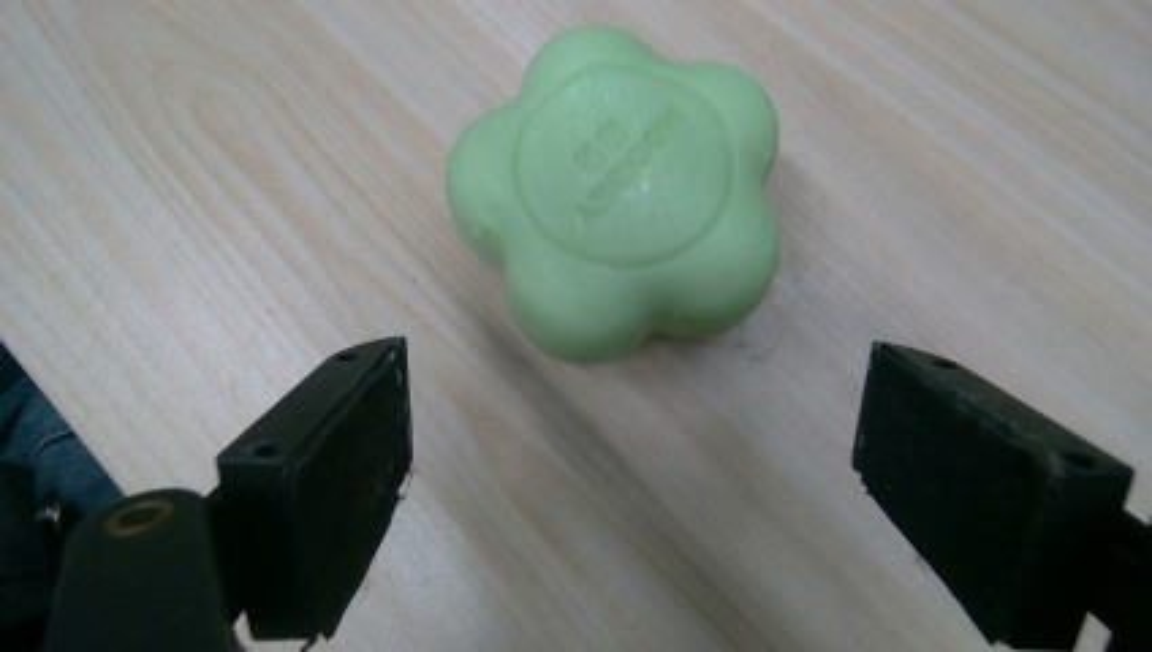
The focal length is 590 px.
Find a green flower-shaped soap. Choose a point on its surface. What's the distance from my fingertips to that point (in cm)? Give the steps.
Where the fingertips would meet: at (621, 360), depth ≈ 11.2 cm
Green flower-shaped soap: at (607, 175), depth ≈ 10.4 cm
Forward = object depth − fingertip depth = 10.4 − 11.2 = -0.8 cm
Right of the fingertips ≈ -0.3 cm
Down from the fingertips ≈ -3.3 cm
Total distance = √(forward² + right² + down²) = √((-0.8)² + (-0.3)² + (-3.3)²) = 3.4 cm
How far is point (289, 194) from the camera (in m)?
0.142
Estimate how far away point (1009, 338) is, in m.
0.132
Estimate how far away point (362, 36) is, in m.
0.149
